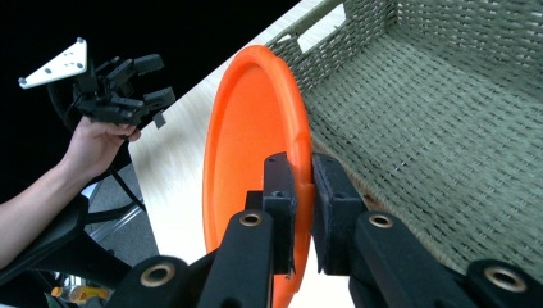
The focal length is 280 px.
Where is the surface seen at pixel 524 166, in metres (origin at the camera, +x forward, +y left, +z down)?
(0.273, -0.250, 0.012)

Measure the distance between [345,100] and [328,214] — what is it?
35.4 centimetres

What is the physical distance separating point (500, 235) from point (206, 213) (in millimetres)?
267

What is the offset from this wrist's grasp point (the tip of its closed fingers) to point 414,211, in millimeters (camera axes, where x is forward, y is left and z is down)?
(179, -142, 53)

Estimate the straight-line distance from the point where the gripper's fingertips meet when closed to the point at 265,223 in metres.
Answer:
0.05

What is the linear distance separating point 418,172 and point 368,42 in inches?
9.09

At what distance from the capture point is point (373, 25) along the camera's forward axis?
0.42 m

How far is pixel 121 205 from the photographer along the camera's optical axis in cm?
155.9

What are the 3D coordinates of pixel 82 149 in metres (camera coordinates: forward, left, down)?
(0.418, 0.285, -0.007)

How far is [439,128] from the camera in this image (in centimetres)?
32.6

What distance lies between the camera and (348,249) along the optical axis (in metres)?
0.07

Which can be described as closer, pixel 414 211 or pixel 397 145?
pixel 414 211

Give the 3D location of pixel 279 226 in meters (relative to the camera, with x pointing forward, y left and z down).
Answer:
(0.077, -0.002, 0.020)

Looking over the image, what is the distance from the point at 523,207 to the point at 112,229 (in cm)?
165.6

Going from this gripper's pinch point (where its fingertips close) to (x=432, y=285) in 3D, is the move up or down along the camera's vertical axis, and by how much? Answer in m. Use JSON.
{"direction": "down", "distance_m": 0.017}

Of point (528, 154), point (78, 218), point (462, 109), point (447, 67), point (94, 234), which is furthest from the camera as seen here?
point (94, 234)

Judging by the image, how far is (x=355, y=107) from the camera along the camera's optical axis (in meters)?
0.39

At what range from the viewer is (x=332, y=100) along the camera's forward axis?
412mm

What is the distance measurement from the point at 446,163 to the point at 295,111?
27.0 cm

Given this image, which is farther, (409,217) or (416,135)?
(416,135)

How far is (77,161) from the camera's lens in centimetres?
42.4

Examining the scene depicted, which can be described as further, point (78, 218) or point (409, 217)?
point (78, 218)

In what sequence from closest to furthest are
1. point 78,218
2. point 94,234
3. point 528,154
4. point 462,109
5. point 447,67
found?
point 528,154
point 462,109
point 447,67
point 78,218
point 94,234

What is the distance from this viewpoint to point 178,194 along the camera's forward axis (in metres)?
0.45

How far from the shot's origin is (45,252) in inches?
17.93

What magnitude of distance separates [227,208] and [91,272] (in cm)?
50.0

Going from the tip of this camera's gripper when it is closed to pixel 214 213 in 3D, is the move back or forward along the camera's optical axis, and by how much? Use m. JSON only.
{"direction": "forward", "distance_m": 0.139}
